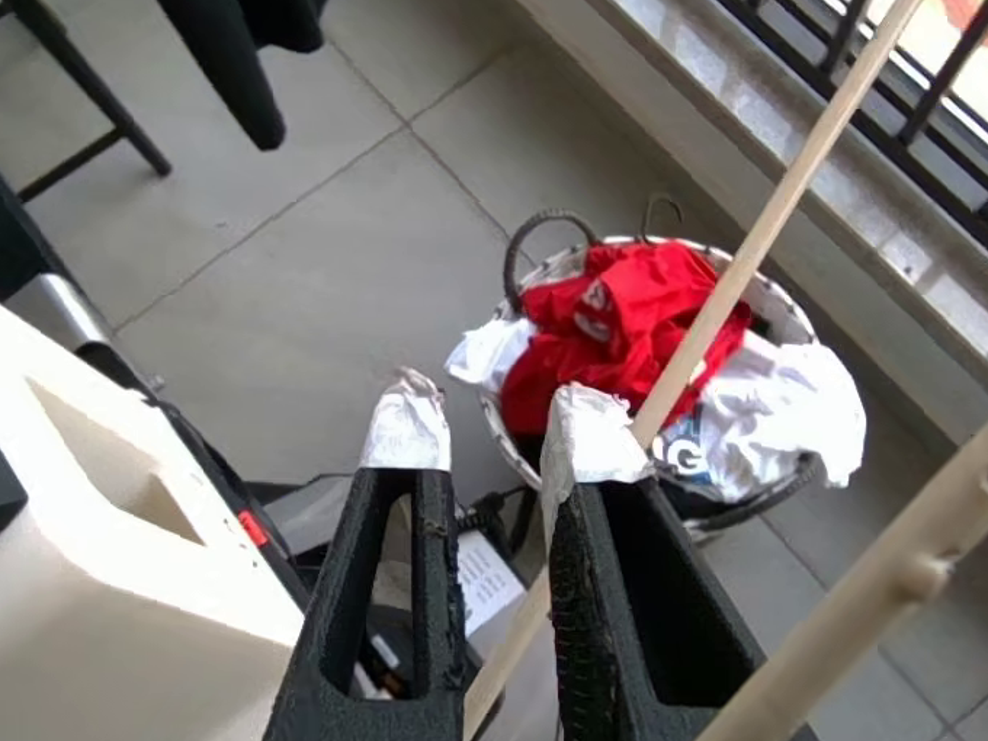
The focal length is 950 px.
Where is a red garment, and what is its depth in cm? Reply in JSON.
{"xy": [616, 313], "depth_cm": 94.4}
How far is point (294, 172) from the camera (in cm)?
156.4
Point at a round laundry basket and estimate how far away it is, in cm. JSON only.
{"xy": [733, 513], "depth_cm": 94.9}
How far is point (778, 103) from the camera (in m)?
1.167
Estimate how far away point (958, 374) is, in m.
1.112
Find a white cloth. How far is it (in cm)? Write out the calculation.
Position in the image: (783, 411)
Edge pixels: (701, 423), (859, 401)
Size in the image = √((859 − 701)² + (423 − 401)²) = 160 px
True size ≈ 15.8 cm
Depth = focal length × true size / size in the image = 950 × 15.8 / 160 = 93.8 cm
